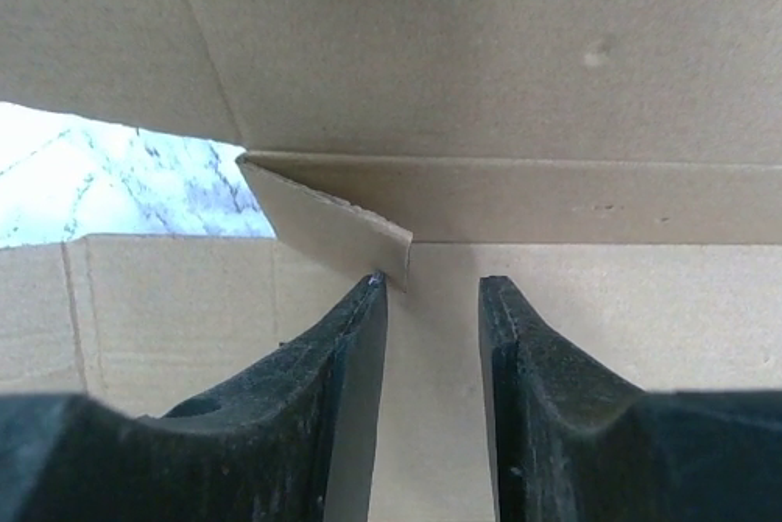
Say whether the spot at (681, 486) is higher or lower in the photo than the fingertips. lower
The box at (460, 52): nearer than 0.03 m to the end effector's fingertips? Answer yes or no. no
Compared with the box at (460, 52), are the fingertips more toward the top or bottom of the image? bottom
